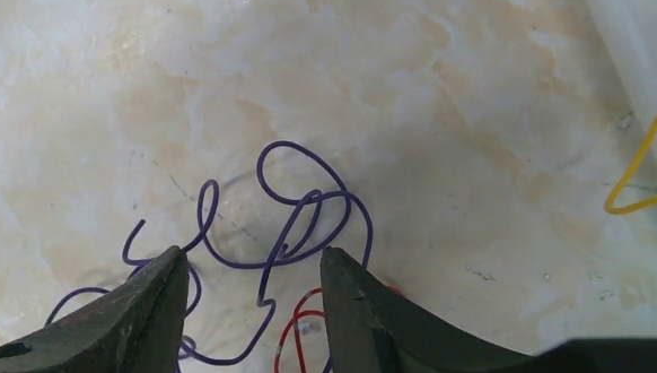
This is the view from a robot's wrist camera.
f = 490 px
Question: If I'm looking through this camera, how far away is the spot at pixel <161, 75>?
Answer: I'd estimate 7.3 inches.

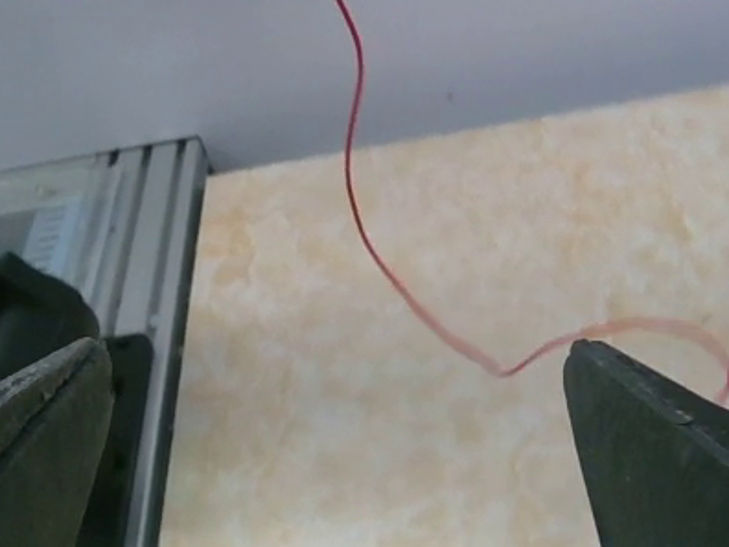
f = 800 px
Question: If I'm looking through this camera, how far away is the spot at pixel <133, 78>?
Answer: I'd estimate 24.6 inches.

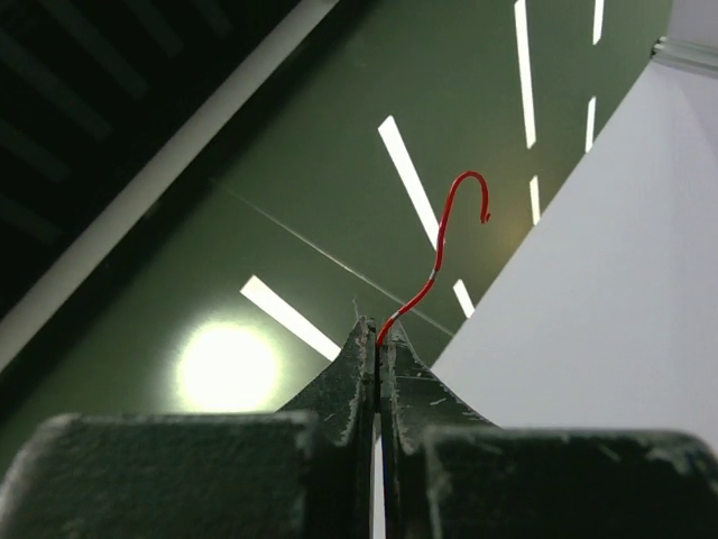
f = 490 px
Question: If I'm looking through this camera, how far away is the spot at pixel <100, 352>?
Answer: I'd estimate 51.6 inches.

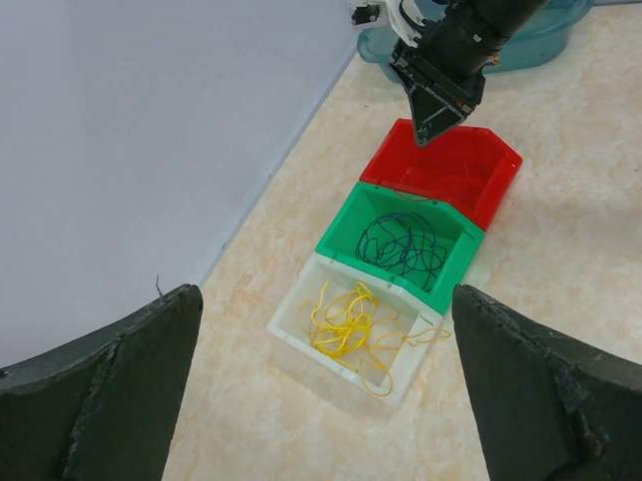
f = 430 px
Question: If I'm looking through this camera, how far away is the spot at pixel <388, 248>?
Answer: I'd estimate 24.6 inches.

